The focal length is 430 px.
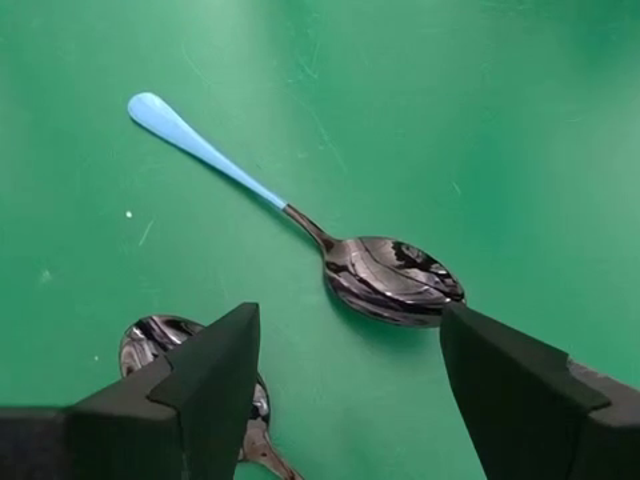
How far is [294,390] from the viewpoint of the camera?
6.85 inches

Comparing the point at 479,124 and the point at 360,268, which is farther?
the point at 479,124

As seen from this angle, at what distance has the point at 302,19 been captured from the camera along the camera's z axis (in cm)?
28.1

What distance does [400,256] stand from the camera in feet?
0.613

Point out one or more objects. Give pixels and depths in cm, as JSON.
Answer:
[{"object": "blue-handled spoon", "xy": [383, 278], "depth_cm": 18.0}]

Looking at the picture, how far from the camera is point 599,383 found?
6.7 cm

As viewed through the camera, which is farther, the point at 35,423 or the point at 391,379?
the point at 391,379

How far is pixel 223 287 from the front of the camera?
192 millimetres

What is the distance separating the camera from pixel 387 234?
8.31 inches

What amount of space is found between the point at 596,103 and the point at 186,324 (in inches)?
10.54

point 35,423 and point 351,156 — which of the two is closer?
point 35,423

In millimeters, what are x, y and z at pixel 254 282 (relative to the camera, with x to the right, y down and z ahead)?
(-30, 19, 194)

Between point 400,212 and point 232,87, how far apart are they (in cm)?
12.2

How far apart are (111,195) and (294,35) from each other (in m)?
0.152

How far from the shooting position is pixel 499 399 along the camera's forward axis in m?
0.080

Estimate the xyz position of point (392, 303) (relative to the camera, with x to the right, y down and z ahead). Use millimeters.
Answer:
(29, 25, 173)

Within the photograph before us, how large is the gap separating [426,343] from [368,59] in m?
0.177

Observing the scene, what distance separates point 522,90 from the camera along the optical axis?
26.5 centimetres
